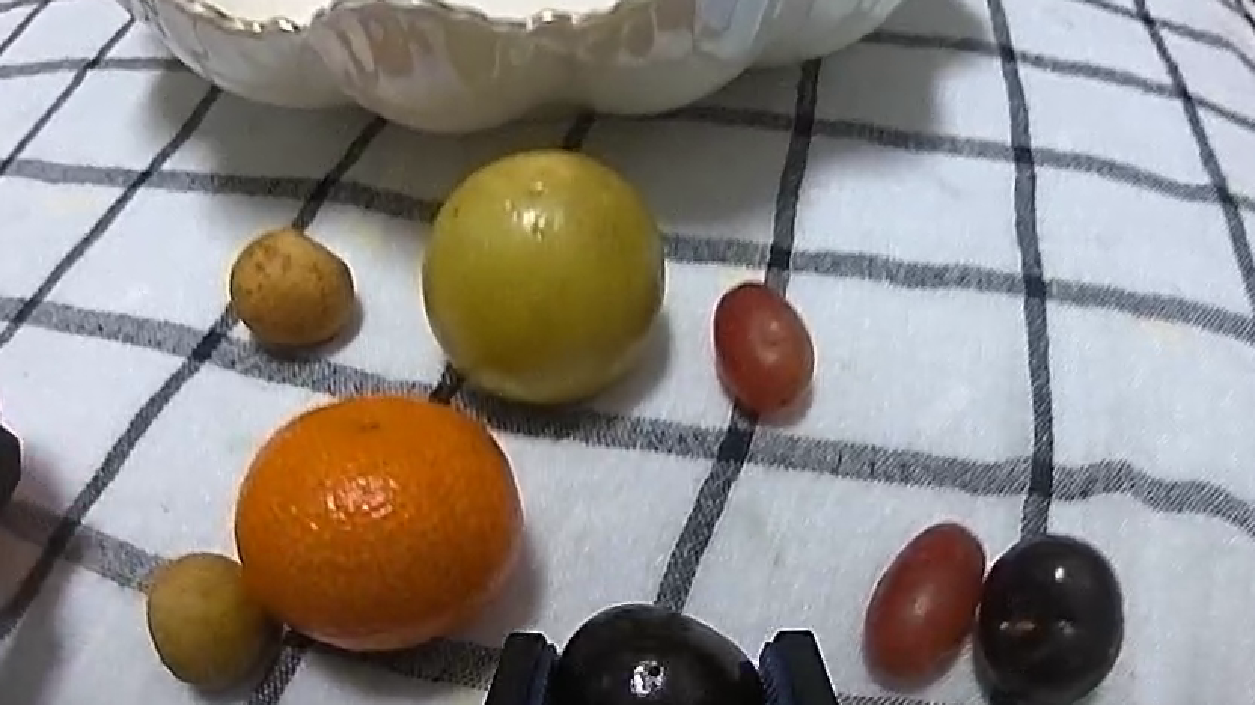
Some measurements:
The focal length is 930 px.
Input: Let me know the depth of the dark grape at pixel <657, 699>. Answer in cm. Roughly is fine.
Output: About 11 centimeters
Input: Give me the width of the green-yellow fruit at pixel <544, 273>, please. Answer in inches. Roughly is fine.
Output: About 2 inches
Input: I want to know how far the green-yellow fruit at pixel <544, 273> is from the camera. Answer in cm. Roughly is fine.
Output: About 16 centimeters
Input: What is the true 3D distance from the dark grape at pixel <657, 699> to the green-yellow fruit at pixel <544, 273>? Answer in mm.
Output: About 81 millimeters
